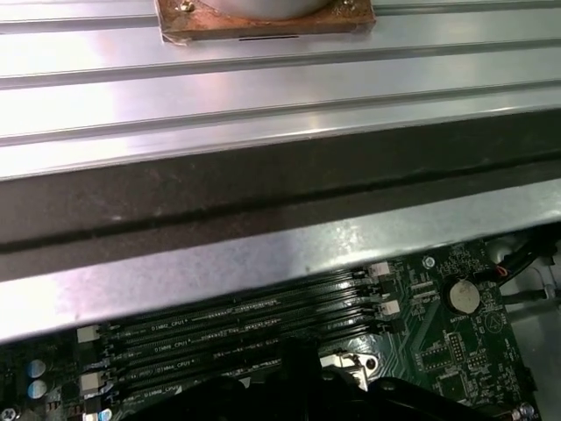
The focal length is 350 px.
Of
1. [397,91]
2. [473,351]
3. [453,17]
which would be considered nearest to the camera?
[473,351]

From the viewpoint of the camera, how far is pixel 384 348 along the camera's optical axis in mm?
196

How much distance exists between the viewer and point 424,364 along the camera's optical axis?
0.198m

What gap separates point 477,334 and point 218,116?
0.695 ft

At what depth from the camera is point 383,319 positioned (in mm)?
188

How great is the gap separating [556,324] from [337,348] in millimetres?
163

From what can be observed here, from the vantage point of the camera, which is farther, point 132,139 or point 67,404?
point 132,139

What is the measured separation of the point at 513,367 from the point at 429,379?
0.056 meters

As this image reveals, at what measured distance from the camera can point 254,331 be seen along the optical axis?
0.184 metres

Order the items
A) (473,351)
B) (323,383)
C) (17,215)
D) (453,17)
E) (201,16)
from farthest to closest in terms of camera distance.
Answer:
(453,17)
(201,16)
(473,351)
(323,383)
(17,215)

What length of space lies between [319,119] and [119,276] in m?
0.219

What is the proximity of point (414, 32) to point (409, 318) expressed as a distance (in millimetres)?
222

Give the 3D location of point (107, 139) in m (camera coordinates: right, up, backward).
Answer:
(-0.106, 0.046, -0.212)

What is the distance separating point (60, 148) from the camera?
0.675 ft

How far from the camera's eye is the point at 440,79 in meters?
0.270

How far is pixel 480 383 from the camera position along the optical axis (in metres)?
0.201

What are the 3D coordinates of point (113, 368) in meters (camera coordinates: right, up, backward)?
(-0.078, -0.072, -0.161)

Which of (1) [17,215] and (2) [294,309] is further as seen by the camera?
(2) [294,309]

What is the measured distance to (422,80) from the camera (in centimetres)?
26.6

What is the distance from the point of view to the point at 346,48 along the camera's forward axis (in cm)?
26.0

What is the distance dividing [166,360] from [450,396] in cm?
15.9

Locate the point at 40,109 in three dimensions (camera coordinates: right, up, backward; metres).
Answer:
(-0.145, 0.064, -0.208)

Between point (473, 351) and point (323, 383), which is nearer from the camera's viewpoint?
point (323, 383)
